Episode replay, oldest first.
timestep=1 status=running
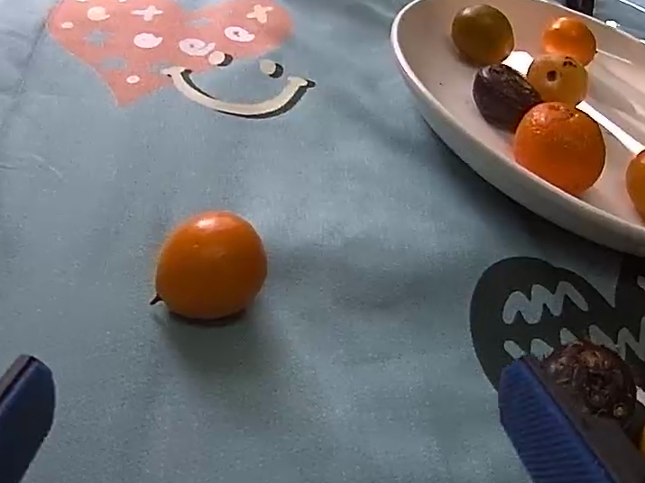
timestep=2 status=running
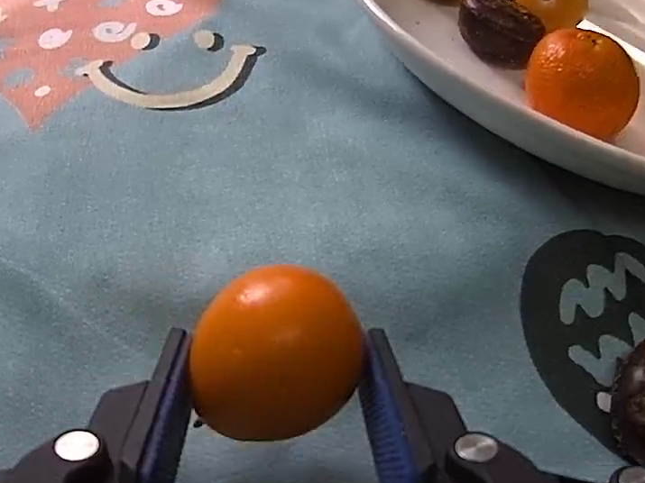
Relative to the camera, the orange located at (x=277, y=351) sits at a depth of 0.103 metres.
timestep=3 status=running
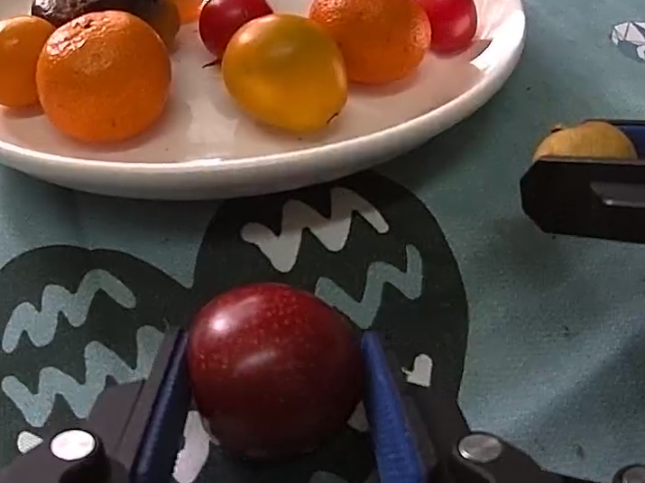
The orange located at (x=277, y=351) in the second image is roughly 0.036 metres across.
